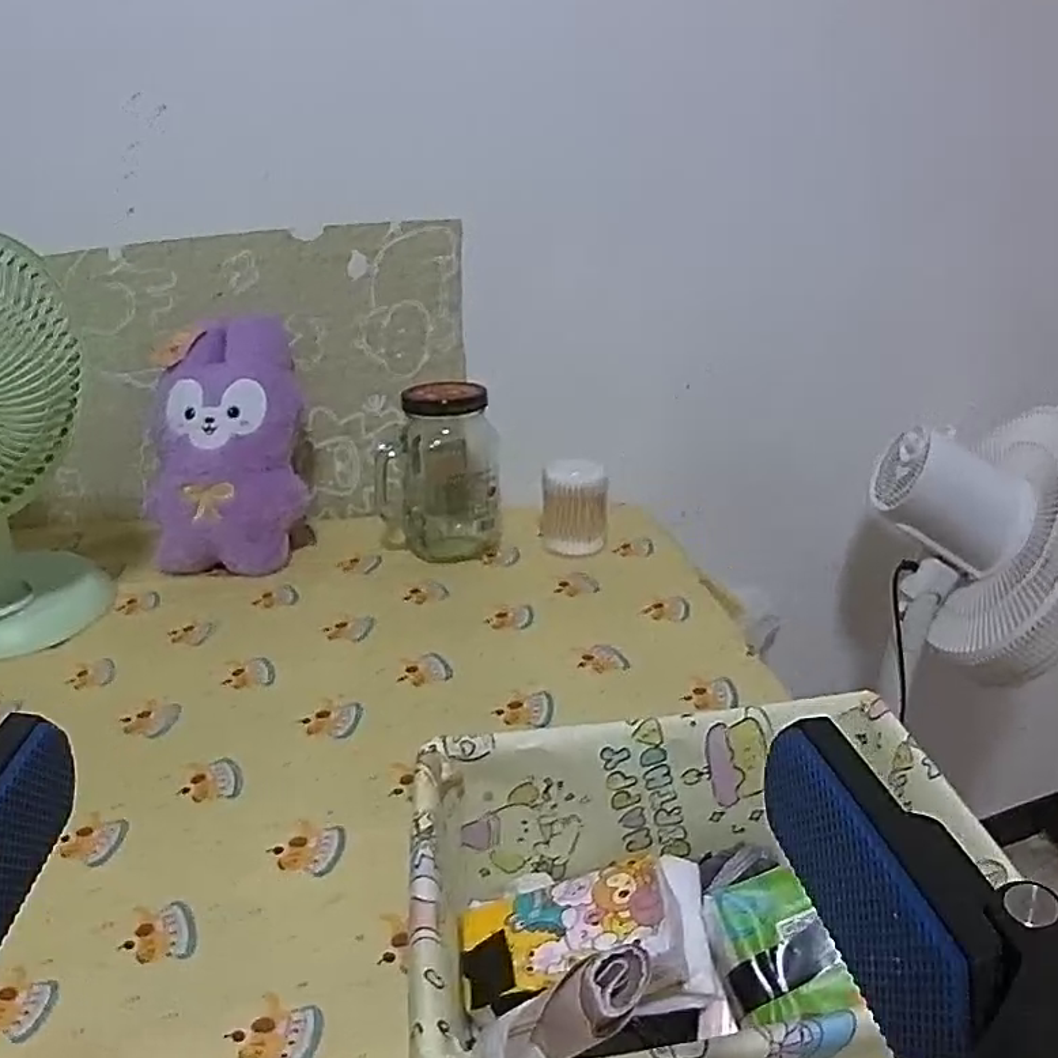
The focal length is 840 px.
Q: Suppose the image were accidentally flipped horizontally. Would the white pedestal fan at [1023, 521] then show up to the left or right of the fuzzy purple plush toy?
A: left
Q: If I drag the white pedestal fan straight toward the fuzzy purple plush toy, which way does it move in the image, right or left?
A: left
